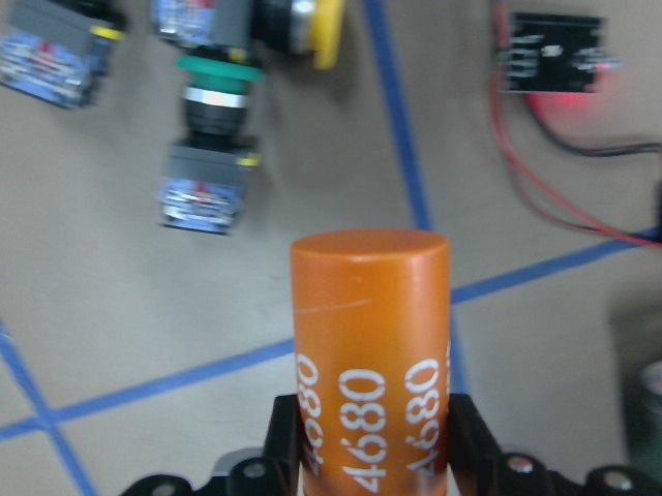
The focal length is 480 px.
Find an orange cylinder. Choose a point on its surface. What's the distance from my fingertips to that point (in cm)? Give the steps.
Where the fingertips would meet: pixel (371, 421), depth ~ 16.0 cm
Orange cylinder: pixel (370, 291), depth ~ 11.6 cm
Ahead = object depth - fingertip depth = 11.6 - 16.0 = -4.4 cm
Right of the fingertips ~ -0.3 cm
Down from the fingertips ~ -4.7 cm
Total distance = sqrt(ahead**2 + right**2 + down**2) = sqrt((-4.4)**2 + (-0.3)**2 + (-4.7)**2) = 6.4 cm
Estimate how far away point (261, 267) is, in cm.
26.4
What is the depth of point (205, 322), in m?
0.271
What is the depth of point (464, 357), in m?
0.293
